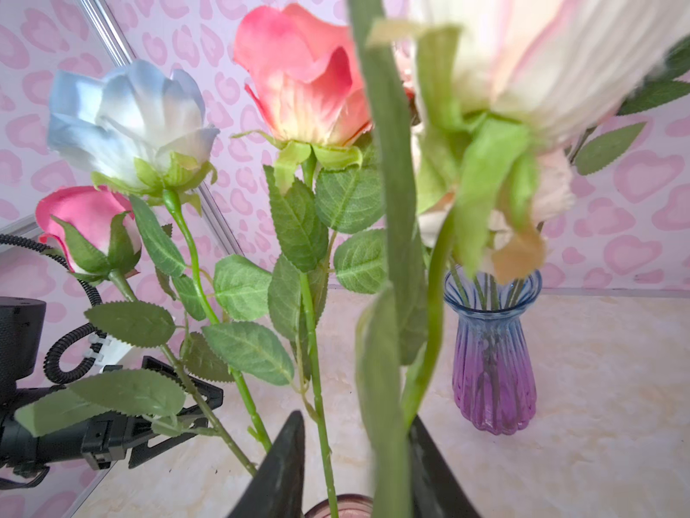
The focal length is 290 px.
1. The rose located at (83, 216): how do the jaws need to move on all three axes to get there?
left by 0.158 metres; up by 0.031 metres; forward by 0.107 metres
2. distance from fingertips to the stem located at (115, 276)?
approximately 0.178 metres
